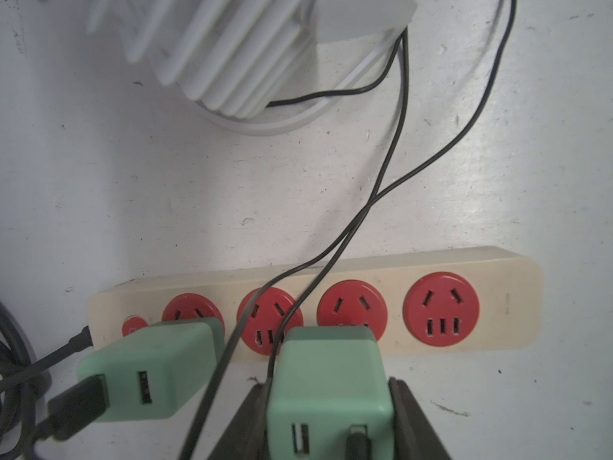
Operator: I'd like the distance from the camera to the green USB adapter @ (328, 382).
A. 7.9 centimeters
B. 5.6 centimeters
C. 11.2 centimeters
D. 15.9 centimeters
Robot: A
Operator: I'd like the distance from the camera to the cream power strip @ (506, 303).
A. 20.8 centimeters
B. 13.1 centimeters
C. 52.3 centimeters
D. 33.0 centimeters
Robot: B
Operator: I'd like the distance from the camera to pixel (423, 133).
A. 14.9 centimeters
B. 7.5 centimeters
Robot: A
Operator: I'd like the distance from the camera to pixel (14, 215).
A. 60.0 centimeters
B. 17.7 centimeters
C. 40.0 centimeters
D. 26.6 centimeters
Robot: B
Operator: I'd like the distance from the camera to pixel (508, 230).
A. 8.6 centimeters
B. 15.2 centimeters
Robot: B
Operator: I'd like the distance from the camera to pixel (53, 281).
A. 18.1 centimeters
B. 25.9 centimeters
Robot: A
